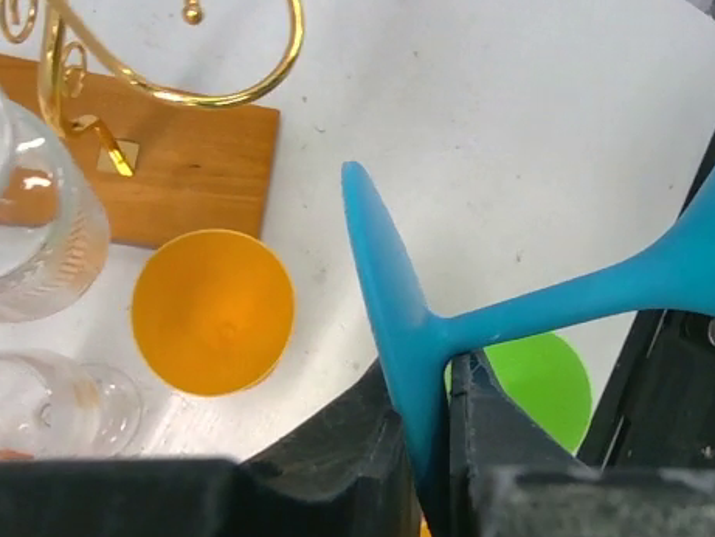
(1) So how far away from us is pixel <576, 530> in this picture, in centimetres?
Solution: 3.0 cm
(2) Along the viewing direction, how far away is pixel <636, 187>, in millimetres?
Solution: 586 mm
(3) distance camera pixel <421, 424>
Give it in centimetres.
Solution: 10.5 cm
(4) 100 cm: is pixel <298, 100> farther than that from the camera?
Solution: no
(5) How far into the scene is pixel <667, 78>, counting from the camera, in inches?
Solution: 24.2 in
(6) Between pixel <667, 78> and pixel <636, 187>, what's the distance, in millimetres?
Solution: 122 mm
